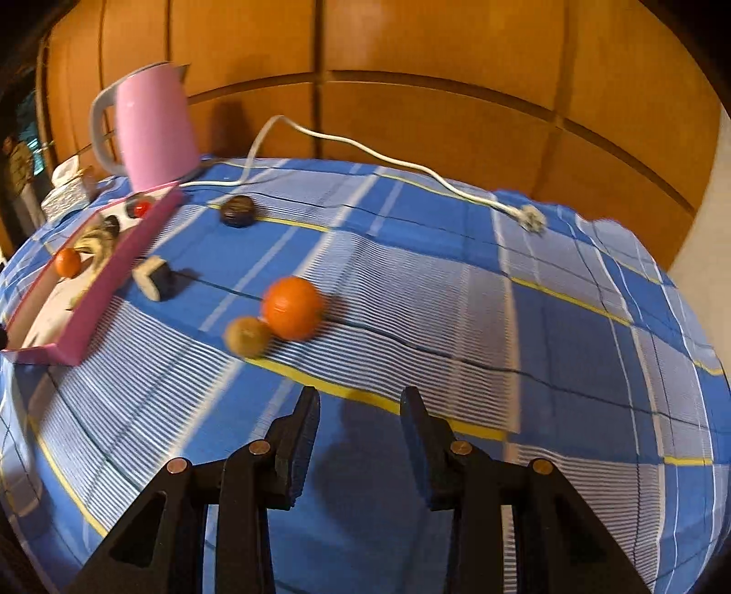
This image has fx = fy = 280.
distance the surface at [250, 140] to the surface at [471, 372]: 55.2 centimeters
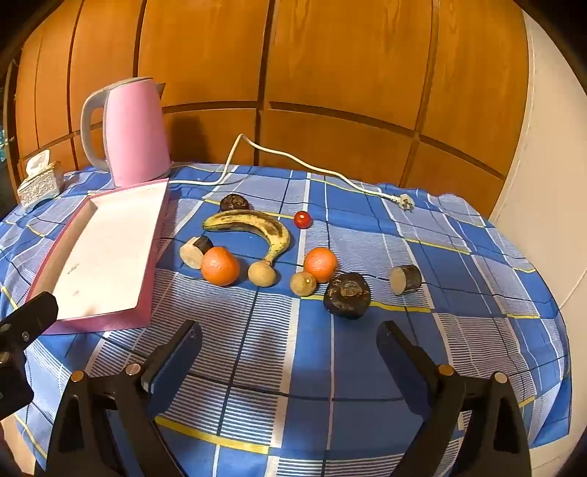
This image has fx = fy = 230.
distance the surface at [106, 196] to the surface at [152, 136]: 14.8 centimeters
